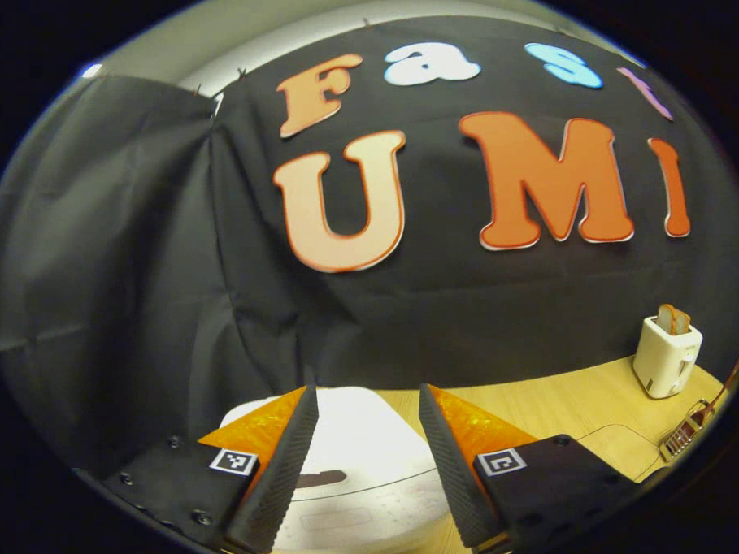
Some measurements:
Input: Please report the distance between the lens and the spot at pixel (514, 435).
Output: The depth is 0.079 meters.
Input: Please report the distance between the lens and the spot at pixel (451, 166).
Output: The depth is 0.277 meters.
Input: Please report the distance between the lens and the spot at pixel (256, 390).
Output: The depth is 0.455 meters.
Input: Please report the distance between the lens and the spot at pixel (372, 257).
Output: The depth is 0.342 meters.
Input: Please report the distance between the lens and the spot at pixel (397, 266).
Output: The depth is 0.329 meters.
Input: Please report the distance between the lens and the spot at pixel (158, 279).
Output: The depth is 0.393 meters.
